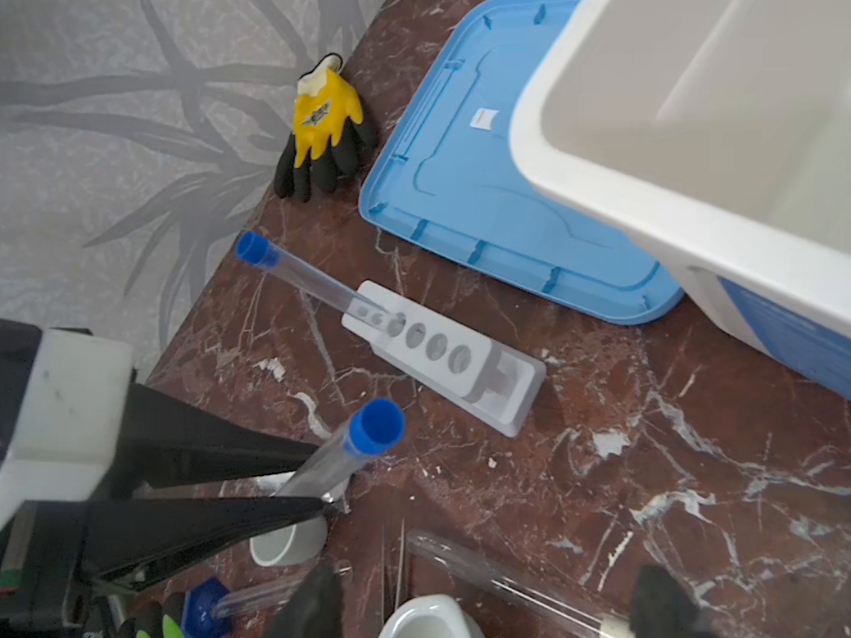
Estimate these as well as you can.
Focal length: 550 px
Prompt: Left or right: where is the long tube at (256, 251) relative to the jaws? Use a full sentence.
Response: To bring the tool in line with the long tube at (256, 251), nudge it left.

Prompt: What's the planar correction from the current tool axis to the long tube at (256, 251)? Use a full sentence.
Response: To center the long tube at (256, 251) on the tool axis, the gripper moves 4.6 inches left and 1.4 inches down.

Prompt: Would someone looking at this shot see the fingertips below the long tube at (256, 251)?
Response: Yes.

